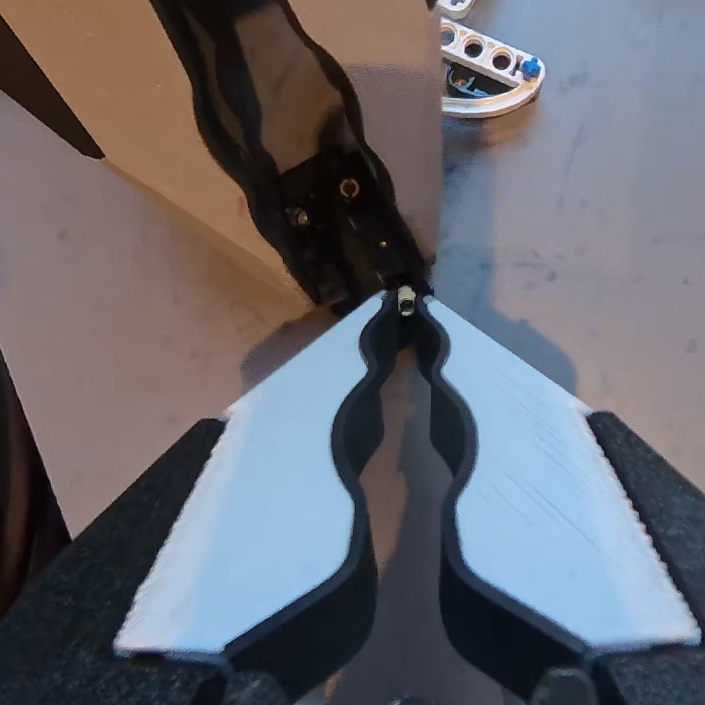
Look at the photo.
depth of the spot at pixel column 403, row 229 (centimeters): 15.0
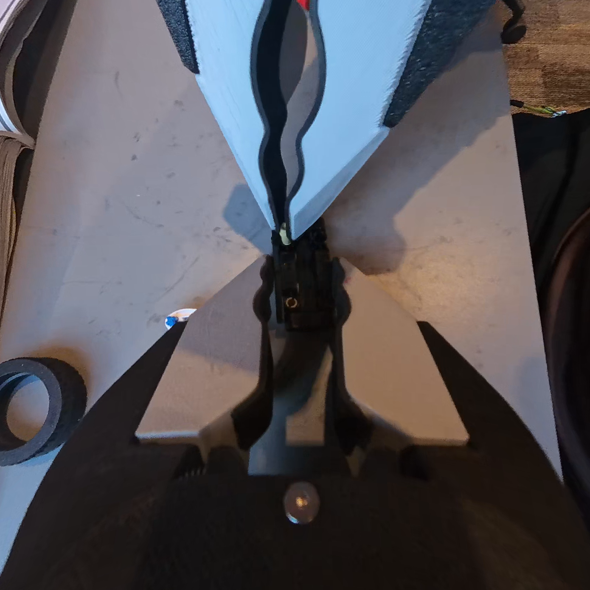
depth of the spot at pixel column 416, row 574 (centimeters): 4.3
